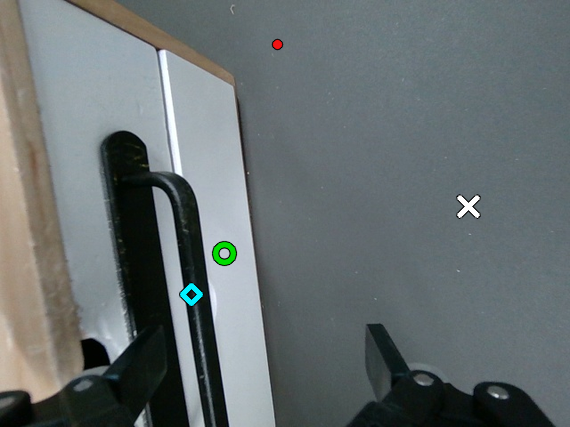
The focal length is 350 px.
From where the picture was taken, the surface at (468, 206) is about 27.8 cm away.
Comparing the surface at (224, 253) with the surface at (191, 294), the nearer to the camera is the surface at (191, 294).
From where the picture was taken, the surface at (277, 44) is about 29.9 cm away.
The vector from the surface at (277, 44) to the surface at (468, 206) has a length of 21.2 cm.
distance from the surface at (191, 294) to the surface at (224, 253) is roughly 9.7 cm
